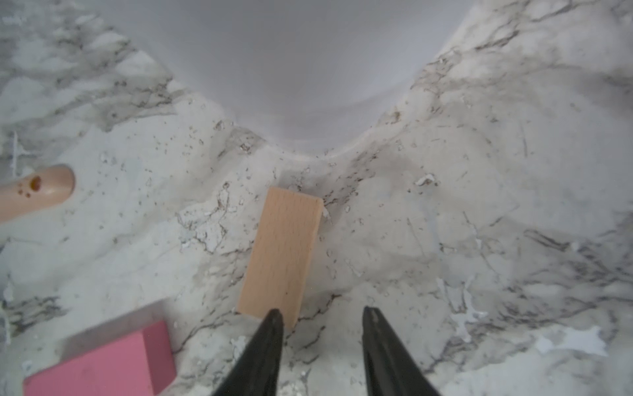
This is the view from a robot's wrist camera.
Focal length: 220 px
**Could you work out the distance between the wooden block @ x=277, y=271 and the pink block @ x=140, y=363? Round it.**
7 cm

